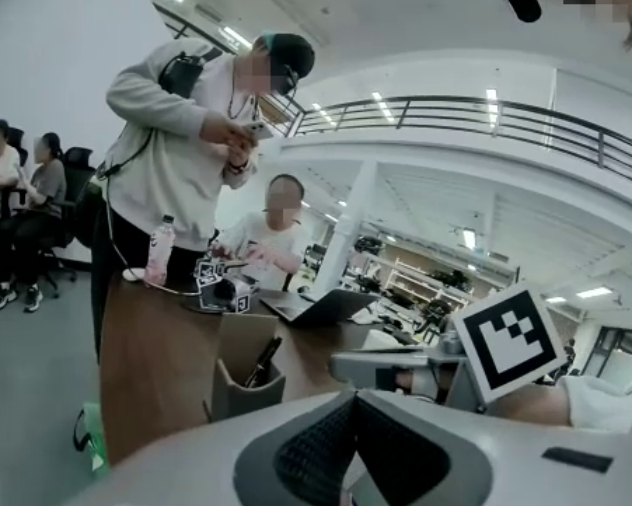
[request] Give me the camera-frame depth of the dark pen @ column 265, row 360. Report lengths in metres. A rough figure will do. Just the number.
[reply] 0.28
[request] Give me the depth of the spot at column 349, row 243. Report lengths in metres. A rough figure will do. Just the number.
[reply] 2.79
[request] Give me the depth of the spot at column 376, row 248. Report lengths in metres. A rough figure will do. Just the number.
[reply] 2.67
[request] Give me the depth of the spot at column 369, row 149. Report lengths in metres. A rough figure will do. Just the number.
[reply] 2.85
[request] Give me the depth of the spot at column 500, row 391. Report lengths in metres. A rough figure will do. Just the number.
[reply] 0.08
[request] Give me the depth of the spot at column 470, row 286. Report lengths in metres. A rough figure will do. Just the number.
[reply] 1.87
